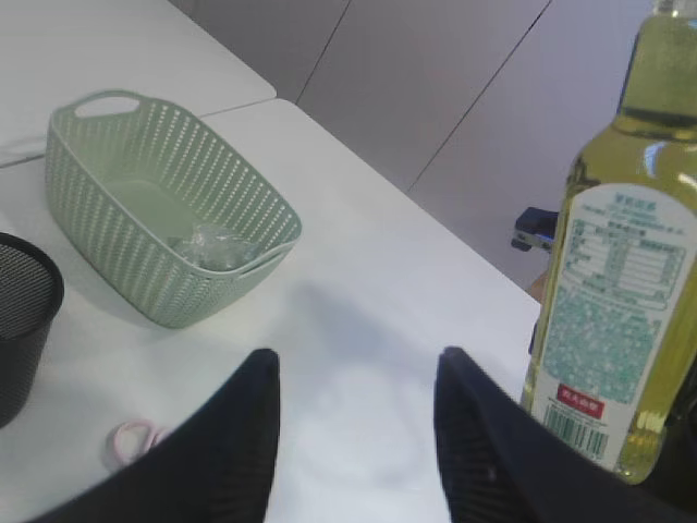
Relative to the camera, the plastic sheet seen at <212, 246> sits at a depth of 0.496 m.
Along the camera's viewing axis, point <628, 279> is 0.191 m out.
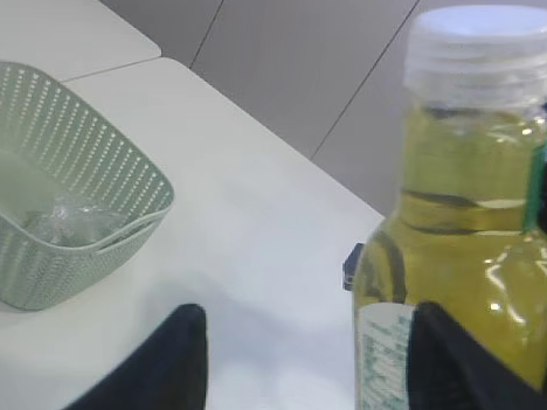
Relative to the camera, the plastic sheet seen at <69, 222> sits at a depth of 0.498 m.
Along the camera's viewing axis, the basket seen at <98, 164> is 0.547 m out.
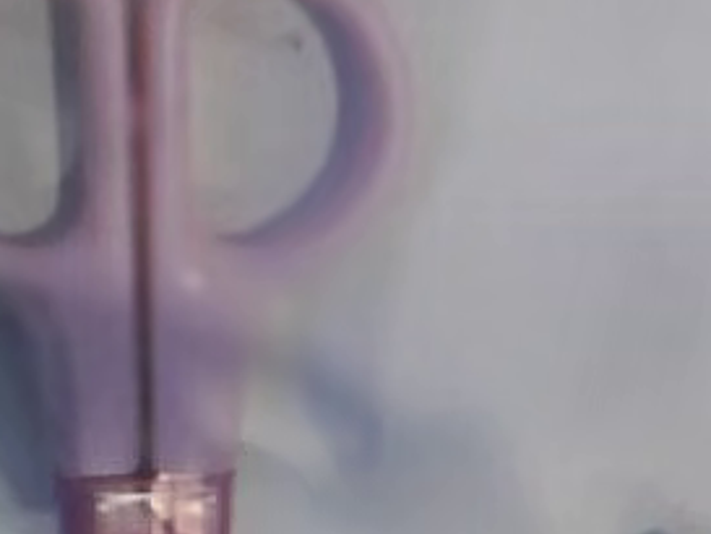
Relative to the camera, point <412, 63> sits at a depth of 0.130 m.
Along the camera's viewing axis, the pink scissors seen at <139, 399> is 0.131 m out.
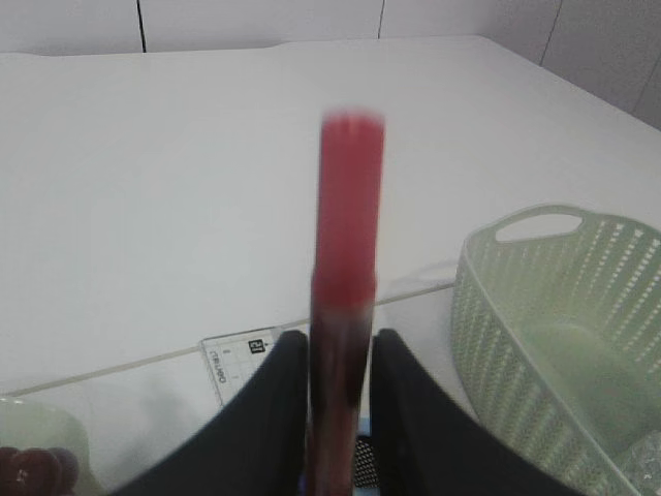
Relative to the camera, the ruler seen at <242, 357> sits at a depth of 0.343 m.
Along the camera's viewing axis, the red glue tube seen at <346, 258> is 0.100 m out.
